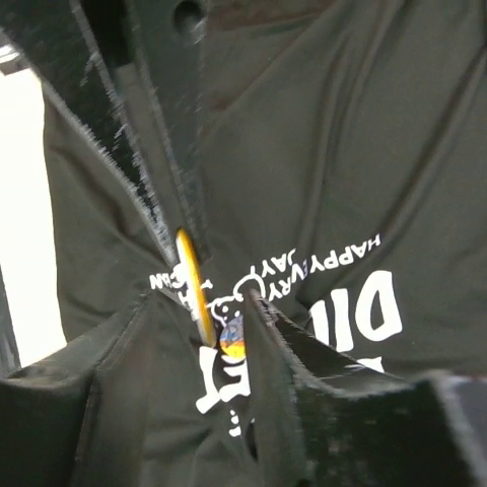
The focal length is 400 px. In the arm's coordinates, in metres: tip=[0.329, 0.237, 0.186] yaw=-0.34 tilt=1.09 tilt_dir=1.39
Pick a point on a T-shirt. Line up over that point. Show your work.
T-shirt: pixel (360, 139)
Spot straight below the gripper: (264, 311)
Gap right in the picture ≈ 0.079 m
Gap up in the picture ≈ 0.130 m
Picture right, in the arm's axes = (cos(yaw), sin(yaw)) = (cos(-0.34), sin(-0.34)) = (0.943, -0.333)
Picture up, in the arm's axes = (-sin(yaw), cos(yaw)) = (0.333, 0.943)
Move = gap right × picture right + gap up × picture up = 0.079 × (0.943, -0.333) + 0.130 × (0.333, 0.943) = (0.118, 0.096) m
New position = tip + move = (0.329, 0.237) + (0.118, 0.096) = (0.447, 0.333) m
Distance to move = √(0.118² + 0.096²) = 0.152 m
Lined up before the move (within 0.02 m)? 0.152 ≥ 0.02, so no
